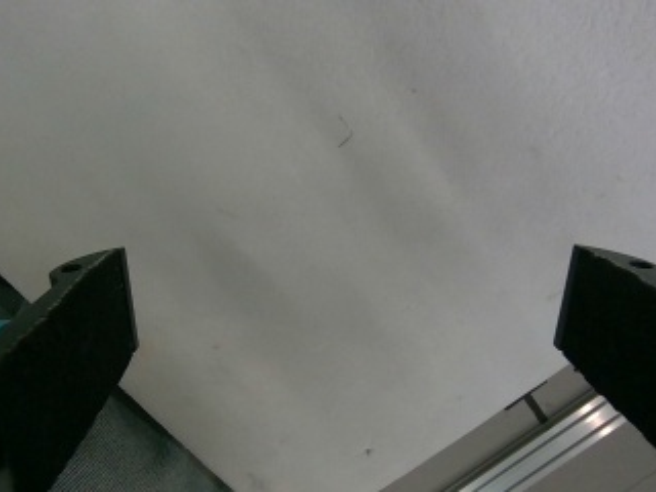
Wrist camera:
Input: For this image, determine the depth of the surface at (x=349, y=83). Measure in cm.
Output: approx. 12.0 cm
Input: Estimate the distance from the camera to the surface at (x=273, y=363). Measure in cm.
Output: approx. 13.5 cm
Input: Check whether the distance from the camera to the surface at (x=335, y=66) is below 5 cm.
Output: no
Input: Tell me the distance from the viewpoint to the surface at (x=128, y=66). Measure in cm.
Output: approx. 11.0 cm
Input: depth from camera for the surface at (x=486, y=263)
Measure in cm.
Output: approx. 13.8 cm
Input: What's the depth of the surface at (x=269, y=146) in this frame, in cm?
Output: approx. 12.0 cm
